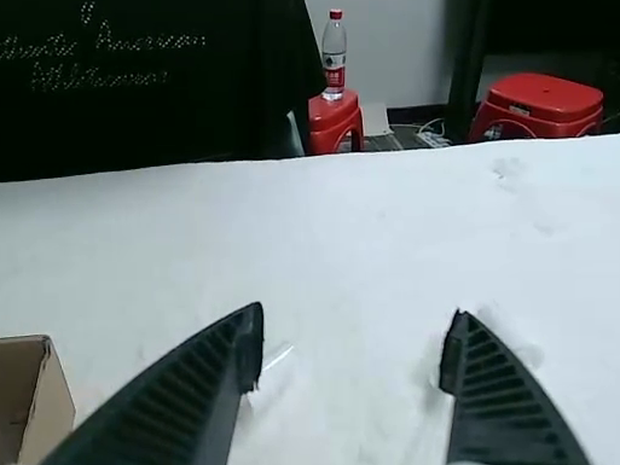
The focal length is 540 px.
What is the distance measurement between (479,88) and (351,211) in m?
1.944

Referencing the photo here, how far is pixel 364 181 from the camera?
1.535 ft

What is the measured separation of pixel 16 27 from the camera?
49.2cm

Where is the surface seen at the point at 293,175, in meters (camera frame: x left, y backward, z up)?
(0.015, -0.475, 0.050)

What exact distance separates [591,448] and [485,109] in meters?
1.480

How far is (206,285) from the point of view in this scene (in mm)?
351

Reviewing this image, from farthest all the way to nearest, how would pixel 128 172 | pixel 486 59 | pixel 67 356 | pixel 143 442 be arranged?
pixel 486 59 > pixel 128 172 > pixel 67 356 > pixel 143 442

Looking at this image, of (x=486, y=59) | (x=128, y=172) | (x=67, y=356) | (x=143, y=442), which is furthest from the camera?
(x=486, y=59)

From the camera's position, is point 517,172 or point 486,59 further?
point 486,59

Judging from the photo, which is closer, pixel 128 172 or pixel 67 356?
pixel 67 356

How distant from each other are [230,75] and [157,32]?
89 millimetres

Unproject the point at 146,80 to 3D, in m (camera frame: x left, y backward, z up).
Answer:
(0.167, -0.559, 0.155)

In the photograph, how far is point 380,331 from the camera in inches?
12.43

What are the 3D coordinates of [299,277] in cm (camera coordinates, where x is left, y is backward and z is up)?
(0.7, -35.9, -3.0)

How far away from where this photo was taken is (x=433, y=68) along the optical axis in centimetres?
224.8

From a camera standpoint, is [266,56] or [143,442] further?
[266,56]

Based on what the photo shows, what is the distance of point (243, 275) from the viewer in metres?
0.358

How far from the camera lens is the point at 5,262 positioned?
368 millimetres

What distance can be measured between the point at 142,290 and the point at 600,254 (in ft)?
1.021

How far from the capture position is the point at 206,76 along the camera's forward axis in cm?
57.7

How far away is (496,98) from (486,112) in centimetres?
4.8

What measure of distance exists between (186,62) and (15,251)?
0.890 feet

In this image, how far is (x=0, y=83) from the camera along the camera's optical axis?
0.526 metres
